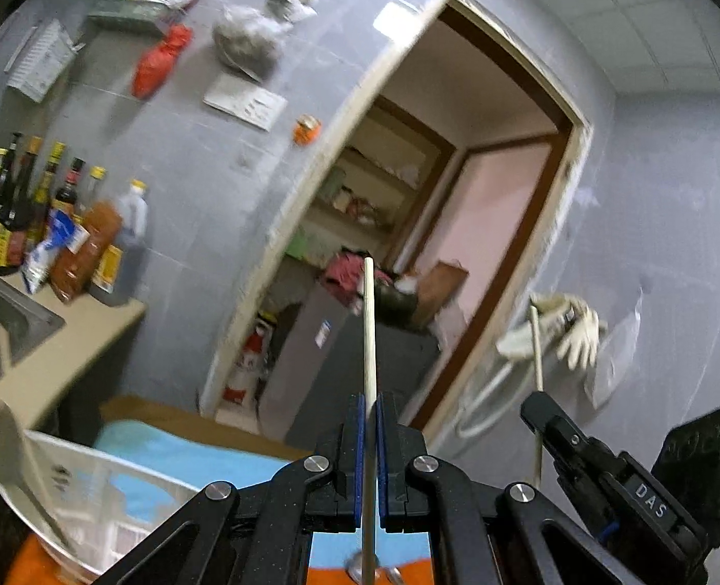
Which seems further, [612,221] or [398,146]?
[398,146]

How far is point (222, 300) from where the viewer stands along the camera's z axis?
671mm

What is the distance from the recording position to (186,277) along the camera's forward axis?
0.631m

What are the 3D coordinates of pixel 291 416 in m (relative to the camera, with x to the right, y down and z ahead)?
(-0.291, 0.515, 1.227)

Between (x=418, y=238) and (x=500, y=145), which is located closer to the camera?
(x=500, y=145)

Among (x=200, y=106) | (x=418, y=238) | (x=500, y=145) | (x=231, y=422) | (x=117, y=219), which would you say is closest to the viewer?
(x=117, y=219)

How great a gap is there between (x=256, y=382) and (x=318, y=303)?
26.18 inches

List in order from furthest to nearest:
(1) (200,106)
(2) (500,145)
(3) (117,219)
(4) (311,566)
(2) (500,145) → (1) (200,106) → (3) (117,219) → (4) (311,566)

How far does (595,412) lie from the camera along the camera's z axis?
2.050 feet

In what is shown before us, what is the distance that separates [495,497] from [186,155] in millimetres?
742

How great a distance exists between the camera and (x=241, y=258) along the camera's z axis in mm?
665

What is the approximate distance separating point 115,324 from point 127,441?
1.034 ft

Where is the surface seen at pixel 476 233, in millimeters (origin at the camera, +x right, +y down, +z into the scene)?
(597, -315, 1529)

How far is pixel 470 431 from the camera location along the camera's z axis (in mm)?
872

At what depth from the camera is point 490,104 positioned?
1629 mm

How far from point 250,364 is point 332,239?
971 mm

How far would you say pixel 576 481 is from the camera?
142mm

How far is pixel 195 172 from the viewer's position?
582mm

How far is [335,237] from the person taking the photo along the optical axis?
6.869ft

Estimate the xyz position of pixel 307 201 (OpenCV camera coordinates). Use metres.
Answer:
(-0.120, -0.208, 0.693)

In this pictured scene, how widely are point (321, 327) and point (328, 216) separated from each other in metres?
0.993

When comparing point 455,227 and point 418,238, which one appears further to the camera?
point 418,238

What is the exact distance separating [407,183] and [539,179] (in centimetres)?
115.5
